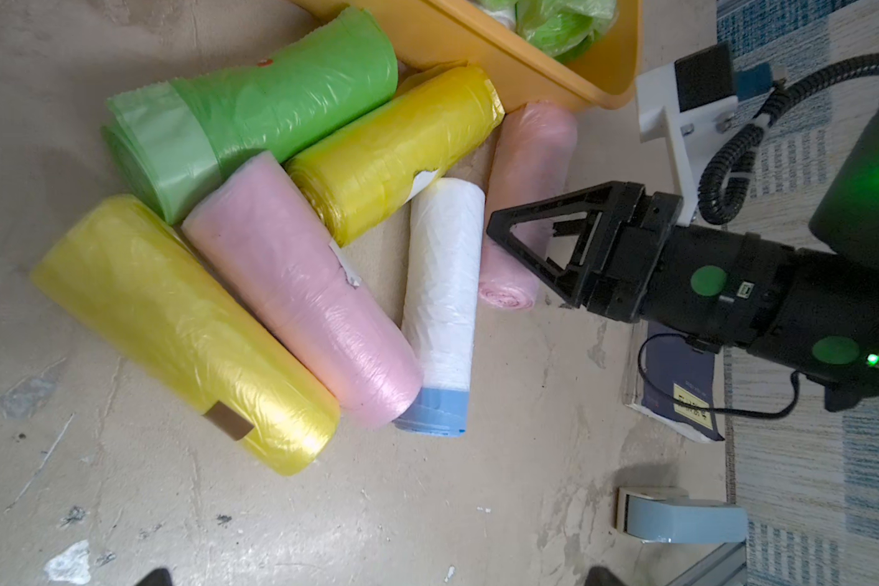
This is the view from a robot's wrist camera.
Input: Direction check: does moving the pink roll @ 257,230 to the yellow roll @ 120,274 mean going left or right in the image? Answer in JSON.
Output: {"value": "left"}
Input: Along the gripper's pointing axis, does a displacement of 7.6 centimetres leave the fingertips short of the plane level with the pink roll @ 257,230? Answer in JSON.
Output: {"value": true}
